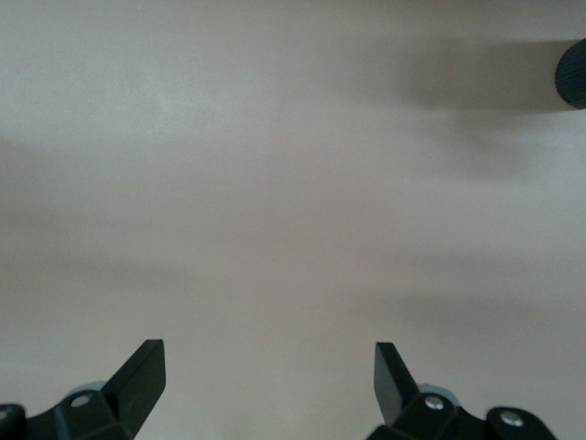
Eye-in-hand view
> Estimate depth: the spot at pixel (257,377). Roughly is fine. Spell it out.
Sixty-two centimetres.
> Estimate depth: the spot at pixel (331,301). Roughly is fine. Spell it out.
Fifty-nine centimetres.
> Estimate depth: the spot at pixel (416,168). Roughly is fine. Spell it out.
Fifty-four centimetres.
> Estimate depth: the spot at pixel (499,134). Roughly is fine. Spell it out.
Fifty-two centimetres.
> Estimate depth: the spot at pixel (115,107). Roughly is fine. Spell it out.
Fifty-six centimetres.
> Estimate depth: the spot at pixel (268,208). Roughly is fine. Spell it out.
Fifty-seven centimetres.
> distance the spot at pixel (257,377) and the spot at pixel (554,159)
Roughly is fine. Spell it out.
Fifty-eight centimetres.
